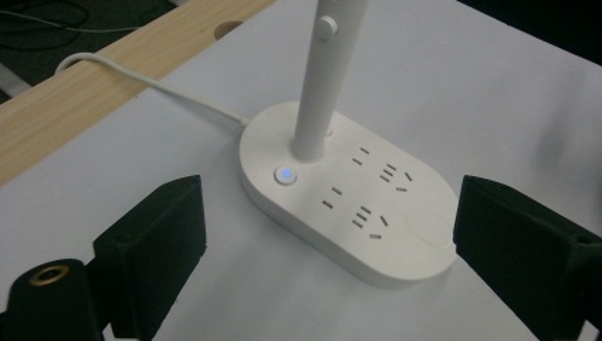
(1) Say the depth of pixel column 144, row 299.
Solution: 0.066 m
(2) What's the depth to the wooden strip at pixel column 78, row 107?
Solution: 0.289 m
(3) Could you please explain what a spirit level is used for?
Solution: A spirit level is used to check whether a surface is perfectly horizontal or vertical.
(4) Say the depth of the small round power button at pixel column 286, row 175.
Solution: 0.219 m
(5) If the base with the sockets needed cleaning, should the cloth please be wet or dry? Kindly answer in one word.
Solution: Dry
(6) Which is nearer to us in this shot, pixel column 581, row 164 or pixel column 200, row 155?
Solution: pixel column 200, row 155
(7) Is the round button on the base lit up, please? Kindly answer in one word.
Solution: Yes
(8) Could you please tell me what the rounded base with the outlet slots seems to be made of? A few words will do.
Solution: Smooth white plastic
